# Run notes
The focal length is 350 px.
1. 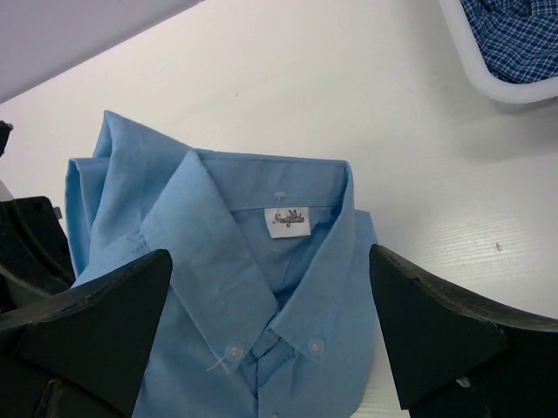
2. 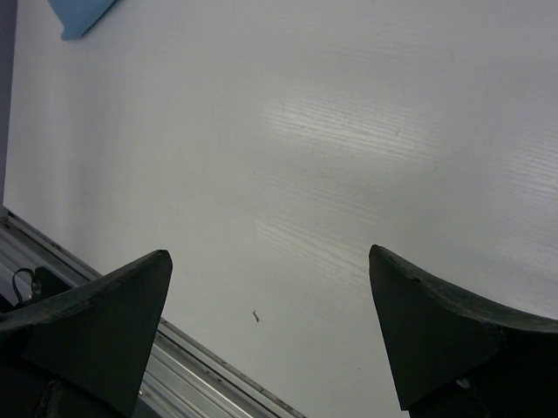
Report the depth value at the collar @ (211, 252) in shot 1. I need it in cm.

It's roughly 16.9 cm from the lens.

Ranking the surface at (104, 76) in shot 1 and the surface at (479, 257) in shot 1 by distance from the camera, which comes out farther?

It's the surface at (104, 76) in shot 1.

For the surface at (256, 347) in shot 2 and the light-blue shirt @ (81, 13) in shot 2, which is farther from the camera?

The light-blue shirt @ (81, 13) in shot 2 is further away.

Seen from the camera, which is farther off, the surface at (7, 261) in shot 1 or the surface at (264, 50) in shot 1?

The surface at (264, 50) in shot 1.

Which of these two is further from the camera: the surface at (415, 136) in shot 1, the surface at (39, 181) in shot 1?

Looks like the surface at (39, 181) in shot 1.

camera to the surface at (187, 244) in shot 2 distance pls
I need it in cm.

It's 39.5 cm away.

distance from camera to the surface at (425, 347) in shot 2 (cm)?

Estimated at 9.1 cm.

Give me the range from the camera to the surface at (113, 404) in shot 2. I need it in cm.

The depth is 9.7 cm.

